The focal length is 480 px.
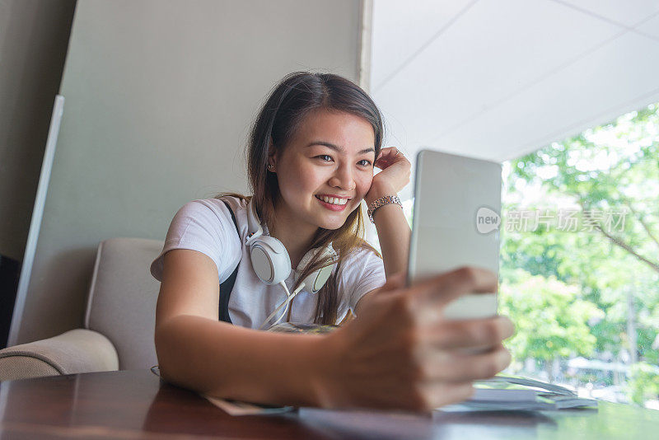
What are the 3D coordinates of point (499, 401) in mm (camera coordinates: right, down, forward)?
(198, 212, 555)

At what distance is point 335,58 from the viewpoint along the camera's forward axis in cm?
191

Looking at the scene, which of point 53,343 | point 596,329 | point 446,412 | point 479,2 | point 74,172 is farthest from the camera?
point 596,329

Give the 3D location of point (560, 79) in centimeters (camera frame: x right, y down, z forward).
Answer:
(142, -86, 292)

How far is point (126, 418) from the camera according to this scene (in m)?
0.40

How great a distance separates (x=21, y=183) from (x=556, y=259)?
9.83ft

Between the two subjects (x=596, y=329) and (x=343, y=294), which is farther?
(x=596, y=329)

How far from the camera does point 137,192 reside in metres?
1.56

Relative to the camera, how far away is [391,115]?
3449 mm

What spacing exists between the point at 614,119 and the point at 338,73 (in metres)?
2.16

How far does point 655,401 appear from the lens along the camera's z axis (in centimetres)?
281

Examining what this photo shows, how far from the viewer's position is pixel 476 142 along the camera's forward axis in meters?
3.74

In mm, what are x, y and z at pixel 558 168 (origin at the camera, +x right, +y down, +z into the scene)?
(1530, -343, 3174)

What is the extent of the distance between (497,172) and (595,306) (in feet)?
9.93

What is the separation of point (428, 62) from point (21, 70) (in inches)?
90.3

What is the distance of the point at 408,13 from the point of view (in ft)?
8.97

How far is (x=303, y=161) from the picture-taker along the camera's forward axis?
1021 mm

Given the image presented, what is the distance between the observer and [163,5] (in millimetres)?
1686

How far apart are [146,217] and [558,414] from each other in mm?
1345

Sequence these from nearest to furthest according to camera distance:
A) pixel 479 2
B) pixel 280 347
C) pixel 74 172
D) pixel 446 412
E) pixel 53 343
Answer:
pixel 280 347
pixel 446 412
pixel 53 343
pixel 74 172
pixel 479 2

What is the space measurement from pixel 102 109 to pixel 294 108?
2.67ft

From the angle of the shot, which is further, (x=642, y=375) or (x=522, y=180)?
(x=522, y=180)

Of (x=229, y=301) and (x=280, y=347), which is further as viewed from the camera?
(x=229, y=301)
